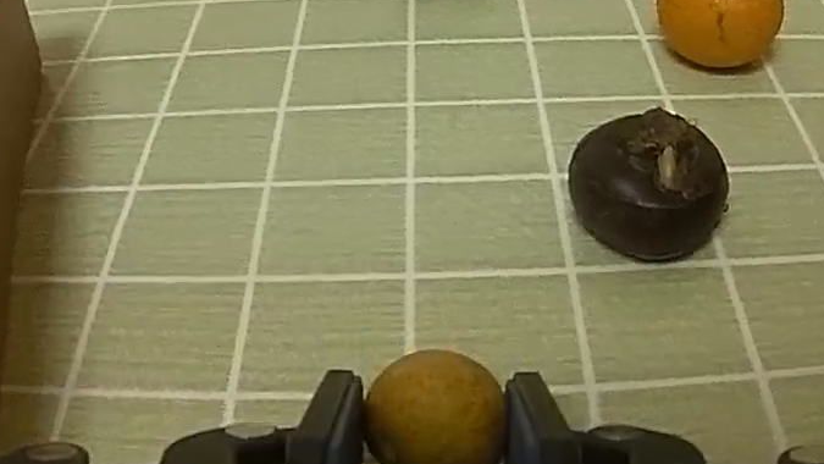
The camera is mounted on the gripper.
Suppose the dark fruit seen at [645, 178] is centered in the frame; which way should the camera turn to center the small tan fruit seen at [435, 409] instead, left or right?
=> left
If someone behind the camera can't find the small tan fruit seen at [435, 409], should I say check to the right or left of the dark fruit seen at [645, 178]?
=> left
